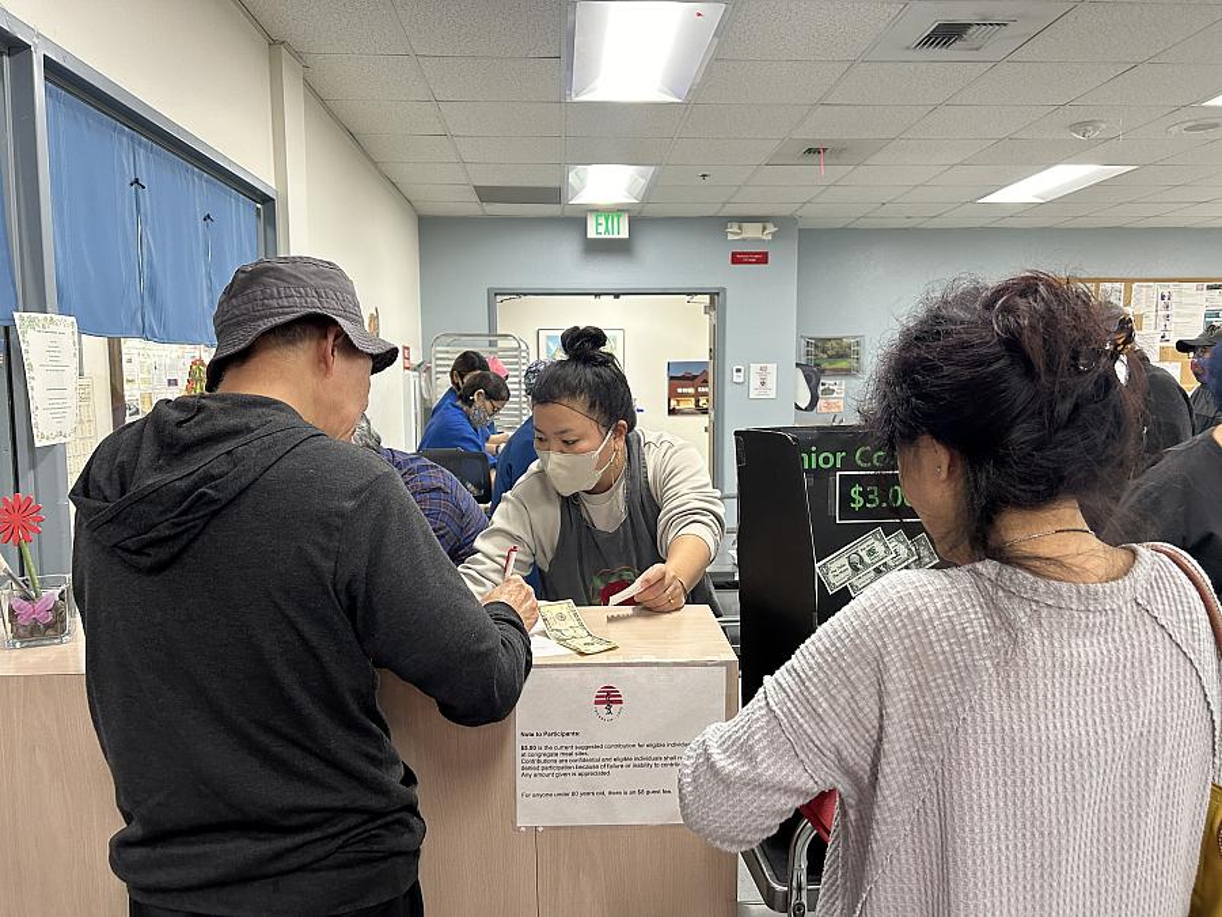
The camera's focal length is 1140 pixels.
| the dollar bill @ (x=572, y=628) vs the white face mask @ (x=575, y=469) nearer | dollar bill |
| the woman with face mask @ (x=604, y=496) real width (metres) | 0.5 |
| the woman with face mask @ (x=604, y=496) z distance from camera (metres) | 2.0 |
